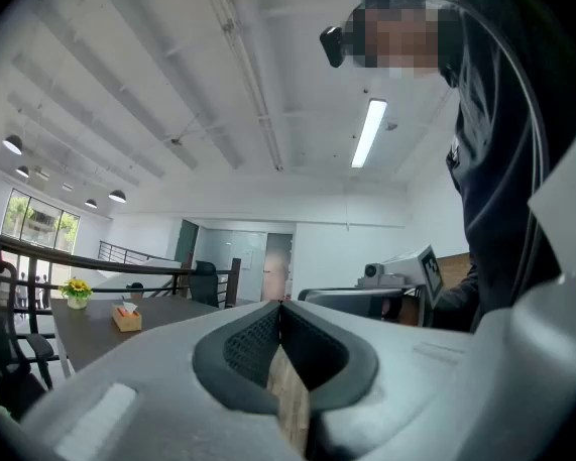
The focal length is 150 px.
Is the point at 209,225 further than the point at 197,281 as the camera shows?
Yes

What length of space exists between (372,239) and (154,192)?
634.2 cm

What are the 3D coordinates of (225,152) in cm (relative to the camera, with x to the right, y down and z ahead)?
(-142.1, -178.0, 309.3)

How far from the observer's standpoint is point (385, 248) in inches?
110.06

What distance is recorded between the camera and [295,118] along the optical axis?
2.192 m

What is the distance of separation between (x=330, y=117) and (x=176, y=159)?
4009mm

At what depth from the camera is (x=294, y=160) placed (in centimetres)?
324.8

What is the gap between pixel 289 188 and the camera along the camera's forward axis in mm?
3362

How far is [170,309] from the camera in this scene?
986mm

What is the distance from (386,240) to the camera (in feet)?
9.281

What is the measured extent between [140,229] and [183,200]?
2.162 meters

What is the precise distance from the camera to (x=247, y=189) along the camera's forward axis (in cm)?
351.9

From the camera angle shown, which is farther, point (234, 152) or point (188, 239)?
point (188, 239)

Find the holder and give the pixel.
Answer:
[126, 317]

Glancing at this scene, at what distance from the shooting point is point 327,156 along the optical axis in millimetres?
2975

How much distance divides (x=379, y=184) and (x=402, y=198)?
24.70 inches

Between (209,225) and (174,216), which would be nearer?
(174,216)

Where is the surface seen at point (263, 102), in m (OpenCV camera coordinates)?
(-0.346, -1.901, 1.836)
